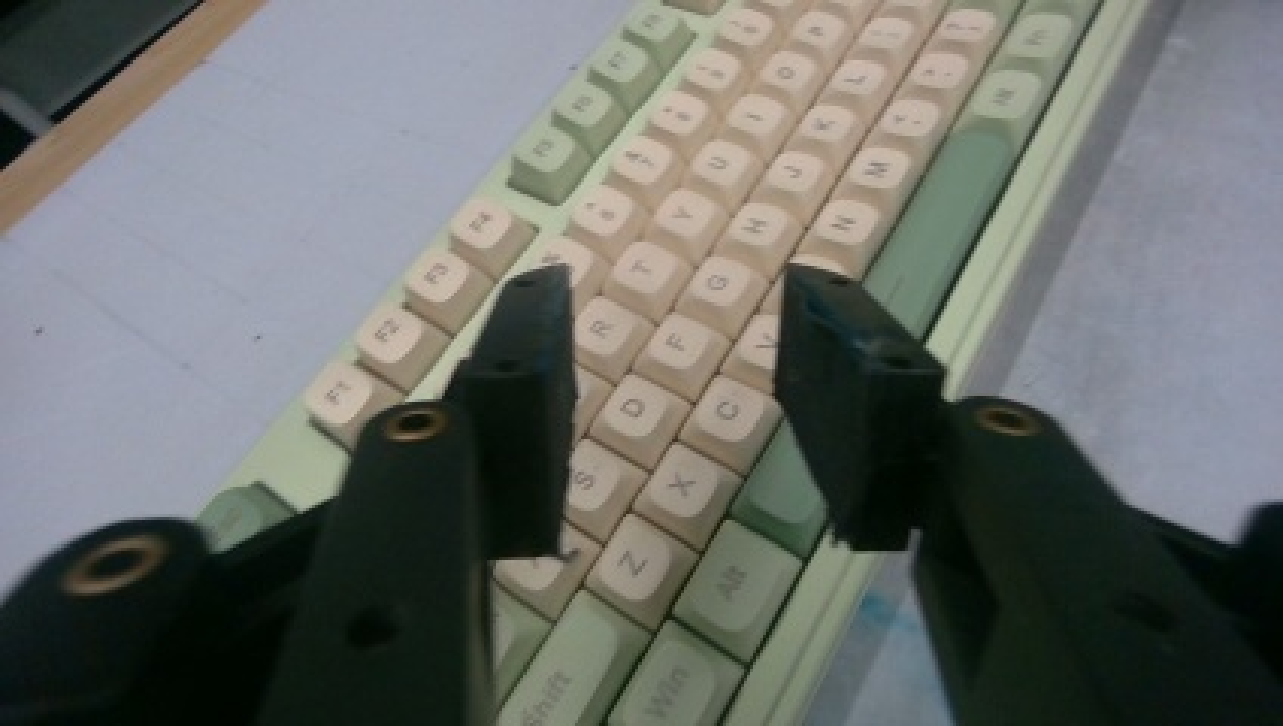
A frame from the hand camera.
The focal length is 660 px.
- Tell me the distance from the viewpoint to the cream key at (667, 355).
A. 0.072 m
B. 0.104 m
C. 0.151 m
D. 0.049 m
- C
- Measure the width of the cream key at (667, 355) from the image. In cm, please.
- 1.7 cm.
